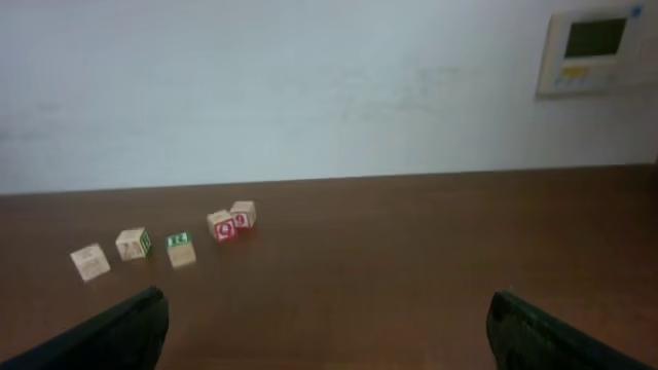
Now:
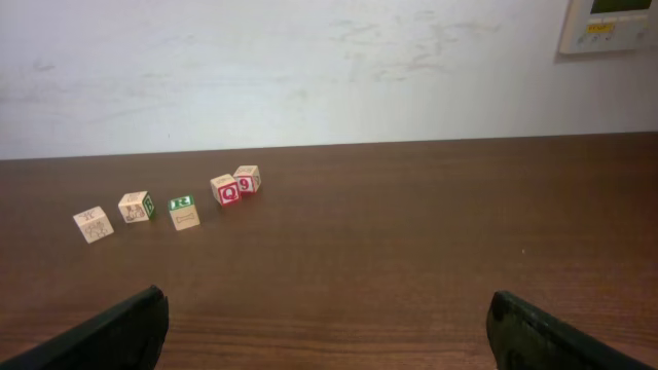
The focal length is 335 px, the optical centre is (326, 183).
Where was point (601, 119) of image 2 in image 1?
[581, 154]
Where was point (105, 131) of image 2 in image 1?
[103, 166]
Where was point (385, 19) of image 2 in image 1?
[373, 62]
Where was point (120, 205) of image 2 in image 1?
[118, 242]
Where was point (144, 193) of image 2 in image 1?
[141, 230]
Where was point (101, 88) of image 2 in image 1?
[101, 126]
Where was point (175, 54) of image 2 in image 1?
[174, 95]
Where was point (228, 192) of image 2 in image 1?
[224, 228]
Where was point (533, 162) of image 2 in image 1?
[518, 196]
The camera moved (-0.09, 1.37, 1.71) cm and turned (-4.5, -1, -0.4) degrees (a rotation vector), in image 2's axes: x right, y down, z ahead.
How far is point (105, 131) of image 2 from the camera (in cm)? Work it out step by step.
Same point in image 1: (103, 166)
Lens distortion: small
With the camera's turn undone = (103, 166) rotated by (4.5, 1, 0.4) degrees = (110, 138)
Shift in y = 138 - 131 = 7 px, too small to triangulate
Depth by eye ≈ 64.3 cm
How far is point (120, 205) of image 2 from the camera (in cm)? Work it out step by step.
Same point in image 1: (118, 242)
Lens distortion: small
With the camera's turn undone = (118, 242) rotated by (4.5, 1, 0.4) degrees = (128, 213)
Shift in x = 128 - 120 = 8 px, too small to triangulate
Depth by eye ≈ 43.2 cm
